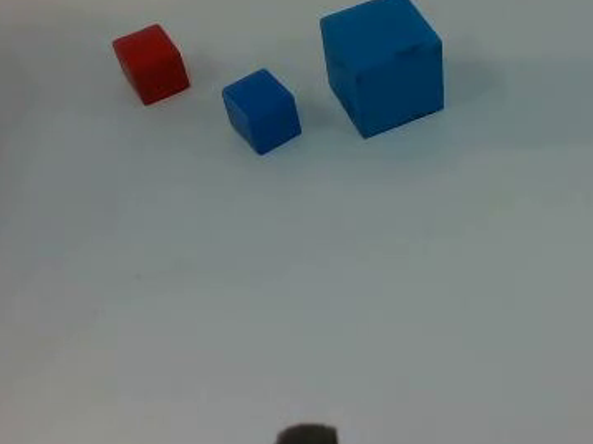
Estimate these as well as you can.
After swapping the large blue cube located at (383,63) with the small blue block located at (262,110), is the small blue block located at (262,110) on the right or left side of the large blue cube located at (383,63), as seen by the camera? right
If someone who confuses left with right were asked to point at the object on the right here, which would they point at, the large blue cube located at (383,63) or the red block located at (153,63)? the red block
If something were placed exactly halfway between the small blue block located at (262,110) and the red block located at (153,63), would it appear to the right of the small blue block located at (262,110)? no
